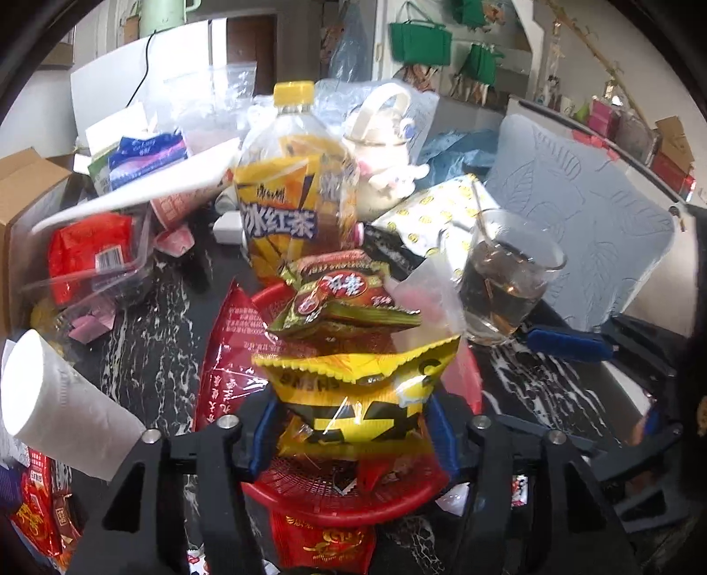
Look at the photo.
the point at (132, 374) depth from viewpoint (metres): 0.20
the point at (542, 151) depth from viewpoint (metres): 0.39
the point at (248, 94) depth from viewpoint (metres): 0.36
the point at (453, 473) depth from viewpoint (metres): 0.06
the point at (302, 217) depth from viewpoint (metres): 0.19
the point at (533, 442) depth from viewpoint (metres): 0.06
